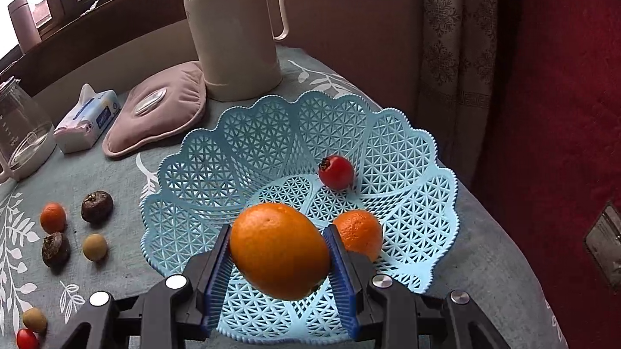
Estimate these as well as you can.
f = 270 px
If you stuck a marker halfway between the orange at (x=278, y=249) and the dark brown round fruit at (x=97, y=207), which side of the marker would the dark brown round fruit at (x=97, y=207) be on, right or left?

Left

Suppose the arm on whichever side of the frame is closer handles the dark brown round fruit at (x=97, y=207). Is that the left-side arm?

Yes

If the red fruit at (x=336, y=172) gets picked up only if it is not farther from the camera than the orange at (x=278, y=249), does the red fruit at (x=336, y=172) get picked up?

No

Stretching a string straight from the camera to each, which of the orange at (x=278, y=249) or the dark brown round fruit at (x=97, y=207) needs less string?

The orange

